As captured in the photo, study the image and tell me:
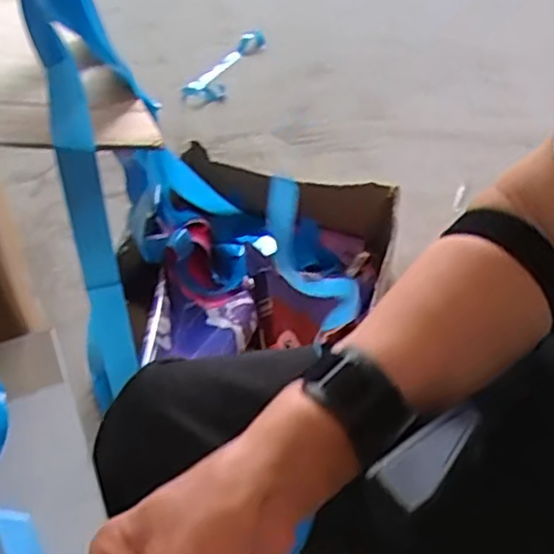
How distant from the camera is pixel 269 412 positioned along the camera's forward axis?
0.313 meters

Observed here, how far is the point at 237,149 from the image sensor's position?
4.255 ft

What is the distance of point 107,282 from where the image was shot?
2.319 ft

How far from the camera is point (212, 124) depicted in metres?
1.319

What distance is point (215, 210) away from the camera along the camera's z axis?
106.6 cm

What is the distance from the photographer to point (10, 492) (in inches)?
16.10

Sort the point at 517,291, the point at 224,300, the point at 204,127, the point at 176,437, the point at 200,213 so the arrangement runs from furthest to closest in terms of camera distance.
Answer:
1. the point at 204,127
2. the point at 200,213
3. the point at 224,300
4. the point at 176,437
5. the point at 517,291

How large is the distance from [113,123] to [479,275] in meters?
0.451

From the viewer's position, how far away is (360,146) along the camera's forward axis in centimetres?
136.4

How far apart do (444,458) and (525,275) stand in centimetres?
10.7

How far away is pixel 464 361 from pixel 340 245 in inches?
29.54

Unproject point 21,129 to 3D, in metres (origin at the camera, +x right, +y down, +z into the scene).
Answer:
(-0.245, -0.142, 0.609)

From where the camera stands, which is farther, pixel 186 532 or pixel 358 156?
pixel 358 156

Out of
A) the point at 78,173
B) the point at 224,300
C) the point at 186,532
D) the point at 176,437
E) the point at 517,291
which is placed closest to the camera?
the point at 186,532

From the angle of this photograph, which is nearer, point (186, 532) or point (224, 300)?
point (186, 532)

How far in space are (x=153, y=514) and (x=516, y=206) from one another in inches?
9.46

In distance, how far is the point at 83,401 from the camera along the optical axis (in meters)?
0.954

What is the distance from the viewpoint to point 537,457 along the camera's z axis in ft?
1.388

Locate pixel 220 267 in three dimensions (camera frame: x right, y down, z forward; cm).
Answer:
(-8.8, -1.5, 99.4)

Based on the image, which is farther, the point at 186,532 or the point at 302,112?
the point at 302,112

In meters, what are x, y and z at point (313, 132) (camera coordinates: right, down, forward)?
(0.077, -0.306, 1.358)

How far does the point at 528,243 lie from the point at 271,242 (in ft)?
2.227

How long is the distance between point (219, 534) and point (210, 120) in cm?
115.0
